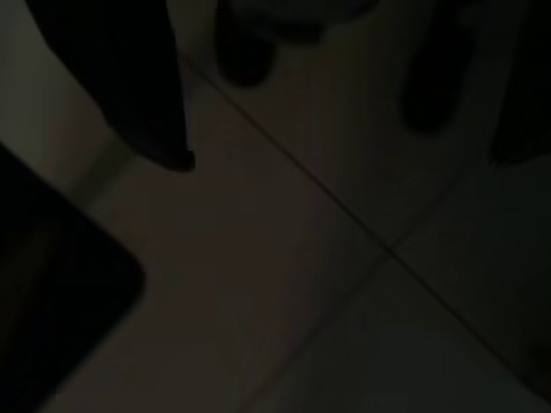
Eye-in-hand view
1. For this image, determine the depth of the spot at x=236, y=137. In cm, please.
Approx. 64.0 centimetres.
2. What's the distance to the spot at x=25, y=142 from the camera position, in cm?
Approx. 62.9 centimetres.
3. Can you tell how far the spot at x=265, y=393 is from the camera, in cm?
Approx. 68.6 centimetres.
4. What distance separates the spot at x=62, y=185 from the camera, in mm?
Approx. 634 millimetres.
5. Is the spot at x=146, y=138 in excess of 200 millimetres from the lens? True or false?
False.
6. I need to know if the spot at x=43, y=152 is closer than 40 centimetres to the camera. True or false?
False.
